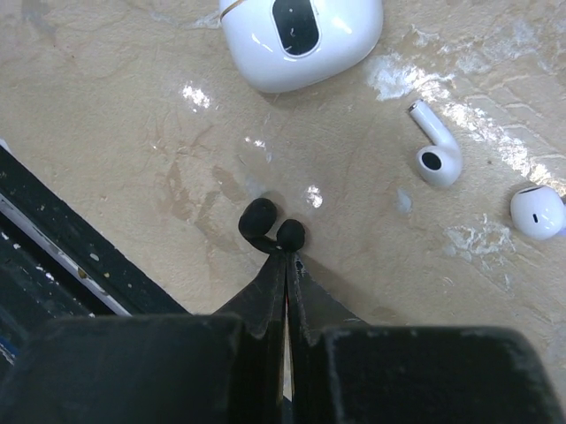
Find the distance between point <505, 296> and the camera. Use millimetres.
The camera is 132 millimetres from point <505, 296>.

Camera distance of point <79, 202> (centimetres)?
Looks like 17.6 centimetres.

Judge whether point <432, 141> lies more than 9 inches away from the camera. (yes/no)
no

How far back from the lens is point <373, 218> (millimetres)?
It's roughly 139 millimetres from the lens.

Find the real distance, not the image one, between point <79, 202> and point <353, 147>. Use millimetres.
Roughly 140 millimetres in a straight line.

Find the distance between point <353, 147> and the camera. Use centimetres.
I'd estimate 13.5 centimetres.

